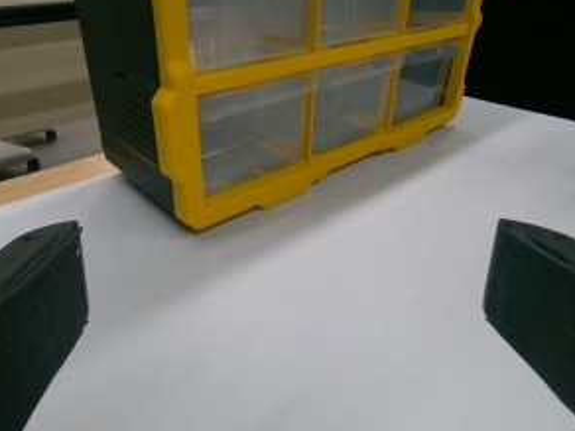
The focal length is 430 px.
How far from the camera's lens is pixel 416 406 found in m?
0.222

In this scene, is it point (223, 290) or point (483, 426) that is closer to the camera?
point (483, 426)

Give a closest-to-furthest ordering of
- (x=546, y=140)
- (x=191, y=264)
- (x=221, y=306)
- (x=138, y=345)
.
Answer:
(x=138, y=345)
(x=221, y=306)
(x=191, y=264)
(x=546, y=140)

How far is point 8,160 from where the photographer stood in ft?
5.358

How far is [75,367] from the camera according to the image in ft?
0.738

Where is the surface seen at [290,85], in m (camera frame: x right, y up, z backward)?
(0.001, 0.101, -0.332)

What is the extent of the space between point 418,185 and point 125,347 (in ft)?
0.980

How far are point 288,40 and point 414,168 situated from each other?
0.198 meters

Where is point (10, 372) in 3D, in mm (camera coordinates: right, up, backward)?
(-43, -25, -62)

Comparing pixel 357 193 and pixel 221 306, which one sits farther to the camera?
pixel 357 193

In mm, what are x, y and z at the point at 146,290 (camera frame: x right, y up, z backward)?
(-95, -50, -278)

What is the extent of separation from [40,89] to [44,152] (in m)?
0.661

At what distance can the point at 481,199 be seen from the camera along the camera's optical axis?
1.315ft

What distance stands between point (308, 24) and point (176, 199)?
168mm

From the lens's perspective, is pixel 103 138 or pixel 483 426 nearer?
pixel 483 426

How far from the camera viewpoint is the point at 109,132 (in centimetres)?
36.8

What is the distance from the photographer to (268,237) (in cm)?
33.6

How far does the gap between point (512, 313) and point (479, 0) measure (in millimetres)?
496

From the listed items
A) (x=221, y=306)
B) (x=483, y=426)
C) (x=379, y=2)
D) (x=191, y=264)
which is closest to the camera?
(x=483, y=426)

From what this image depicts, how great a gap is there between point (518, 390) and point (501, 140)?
1.173 ft

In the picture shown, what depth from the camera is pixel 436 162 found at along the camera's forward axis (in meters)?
0.463

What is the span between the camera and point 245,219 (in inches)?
13.99

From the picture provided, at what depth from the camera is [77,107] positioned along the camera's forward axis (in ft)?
4.589
